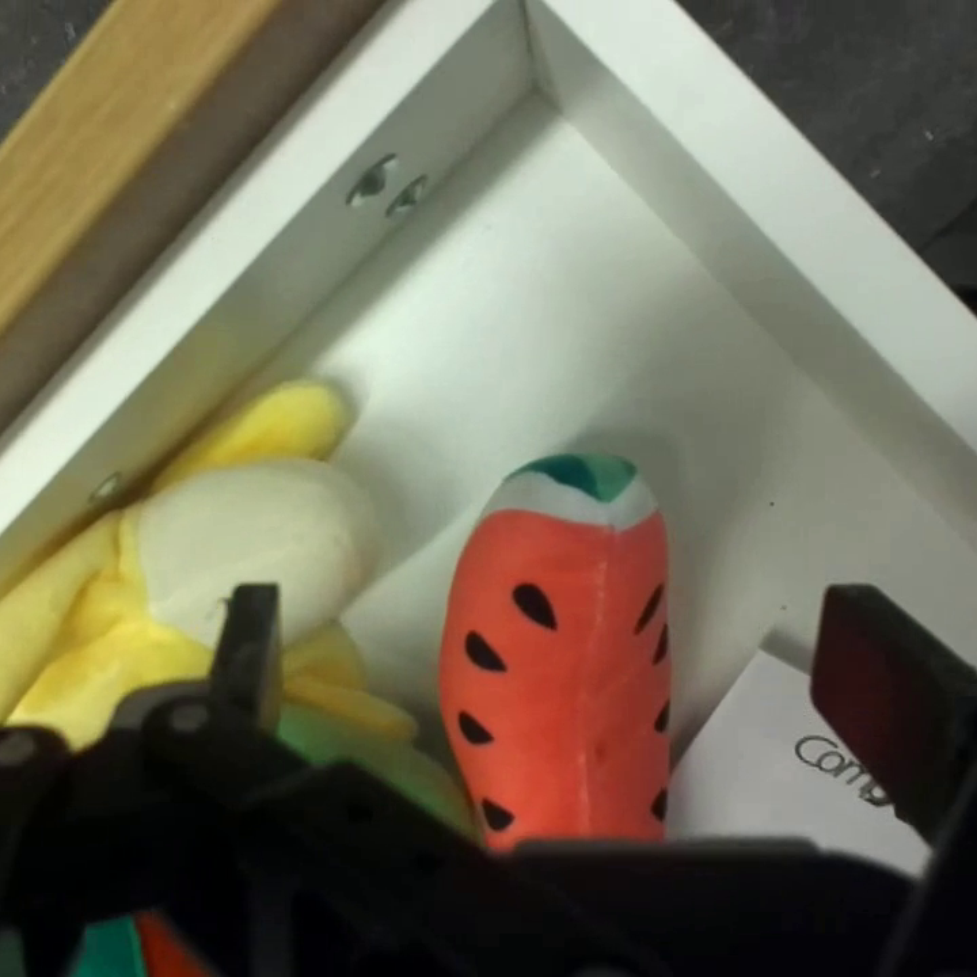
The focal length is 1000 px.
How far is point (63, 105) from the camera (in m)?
0.131
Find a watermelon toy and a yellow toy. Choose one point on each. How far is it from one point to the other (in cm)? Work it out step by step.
Watermelon toy: pixel (558, 733), depth ≈ 21.7 cm
Yellow toy: pixel (110, 653), depth ≈ 23.6 cm
Offset across the image ≈ 10.3 cm
Depth offset = 23.6 − 21.7 = 1.9 cm
Total distance = √(offset across the image² + depth offset²) = √(10.3² + 1.9²) = 10.5 cm
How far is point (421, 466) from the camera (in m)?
0.264
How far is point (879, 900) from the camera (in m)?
0.088
